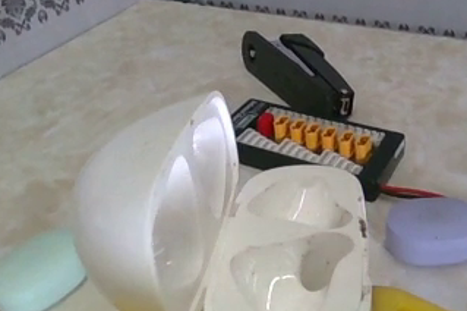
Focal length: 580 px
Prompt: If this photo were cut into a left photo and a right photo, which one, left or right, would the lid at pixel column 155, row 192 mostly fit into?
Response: left

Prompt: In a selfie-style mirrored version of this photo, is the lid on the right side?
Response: yes

